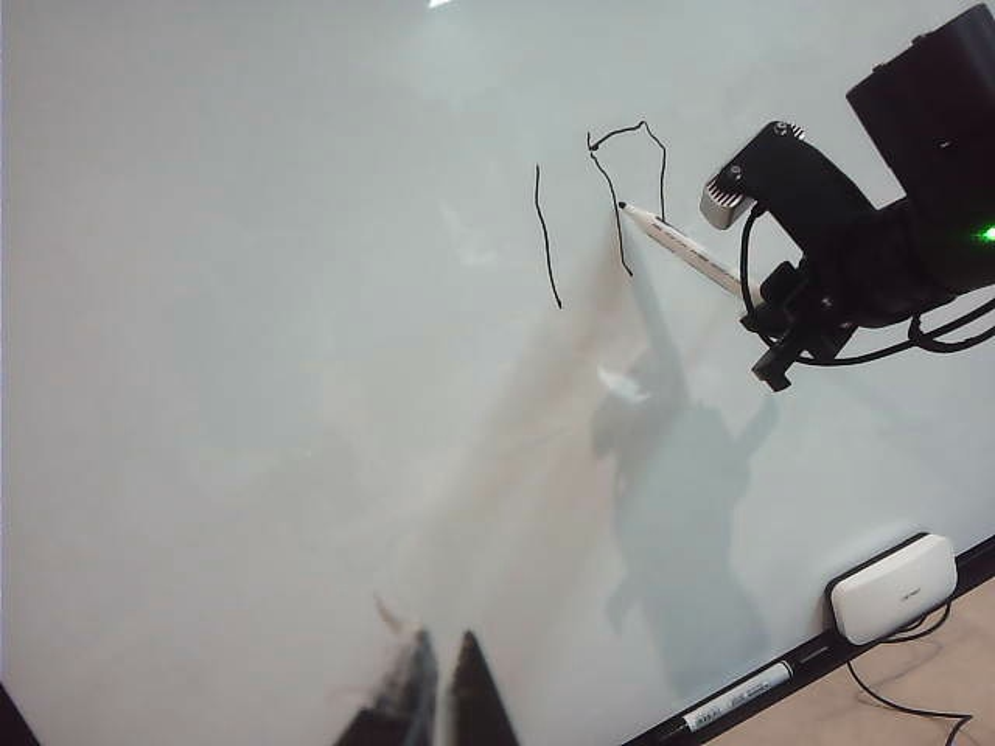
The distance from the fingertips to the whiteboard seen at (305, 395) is forty-one centimetres.
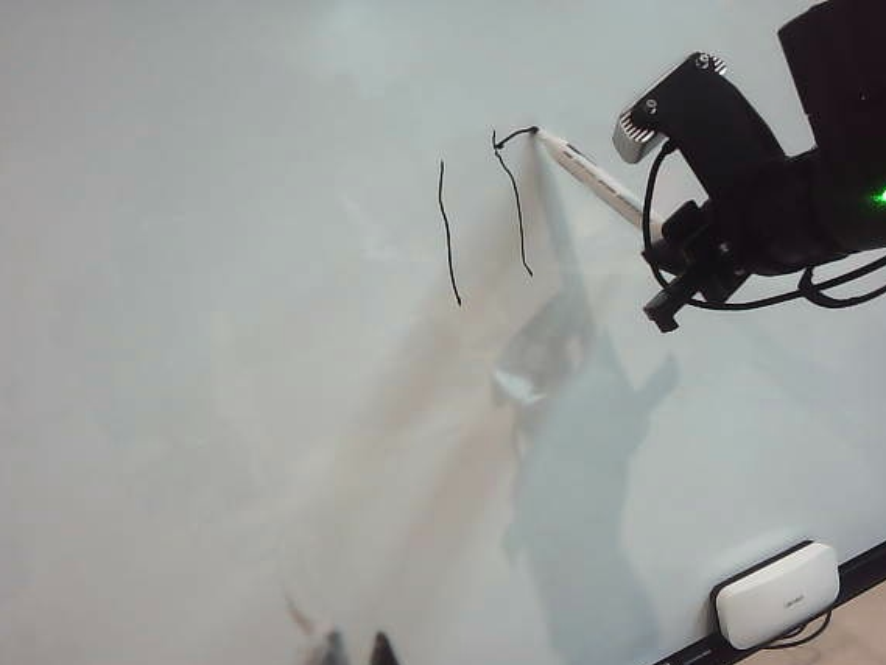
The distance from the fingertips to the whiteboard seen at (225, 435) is forty-one centimetres.
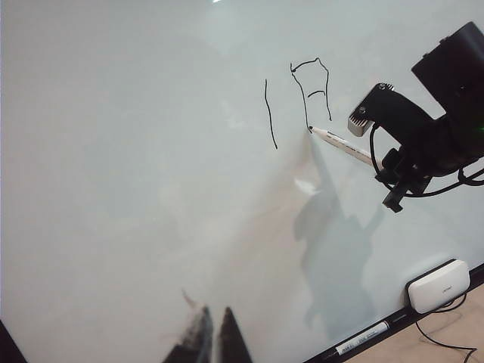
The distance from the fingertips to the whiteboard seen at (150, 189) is forty-one centimetres.
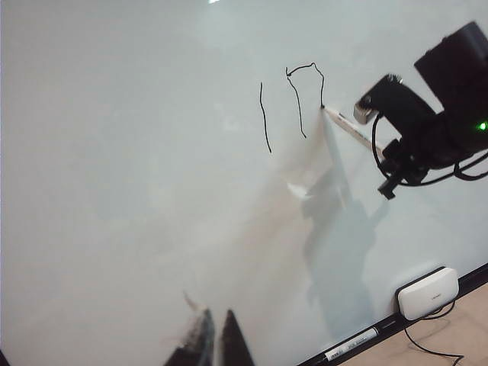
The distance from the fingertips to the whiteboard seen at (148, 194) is forty-one centimetres.
